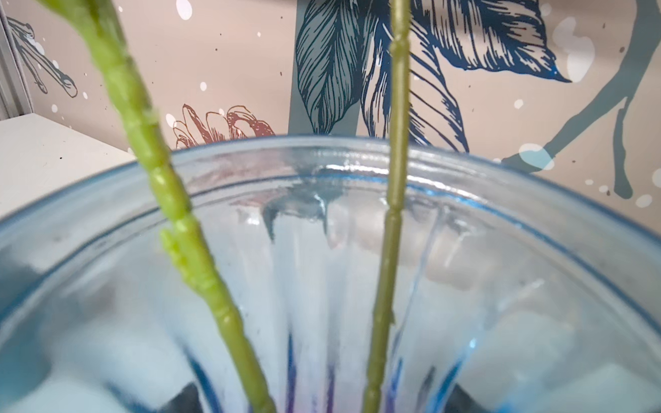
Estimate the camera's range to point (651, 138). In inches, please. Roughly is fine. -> Around 10 in.
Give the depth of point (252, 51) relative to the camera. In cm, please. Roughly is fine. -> 38 cm, roughly.
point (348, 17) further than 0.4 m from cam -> Nope.
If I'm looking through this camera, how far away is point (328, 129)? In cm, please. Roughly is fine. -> The camera is 38 cm from point (328, 129).
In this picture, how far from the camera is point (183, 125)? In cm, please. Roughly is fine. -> Roughly 47 cm from the viewpoint.
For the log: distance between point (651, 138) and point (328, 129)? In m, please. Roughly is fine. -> Roughly 0.28 m in a straight line.
